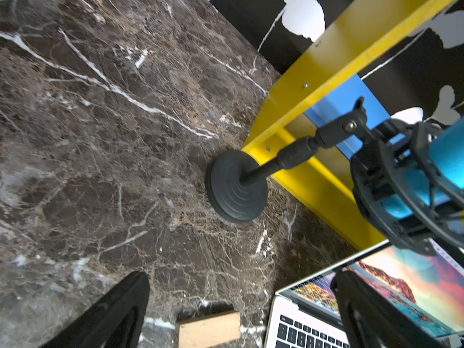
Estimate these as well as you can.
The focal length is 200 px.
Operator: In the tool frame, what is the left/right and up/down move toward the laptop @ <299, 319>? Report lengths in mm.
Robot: right: 88 / down: 234
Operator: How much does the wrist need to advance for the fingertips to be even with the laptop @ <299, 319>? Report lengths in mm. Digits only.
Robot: 104
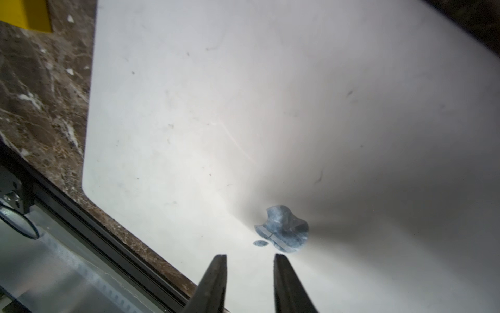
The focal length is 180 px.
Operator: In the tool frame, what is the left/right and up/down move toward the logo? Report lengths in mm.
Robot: right: 22 / up: 6
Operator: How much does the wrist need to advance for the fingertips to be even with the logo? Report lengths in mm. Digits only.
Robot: 17
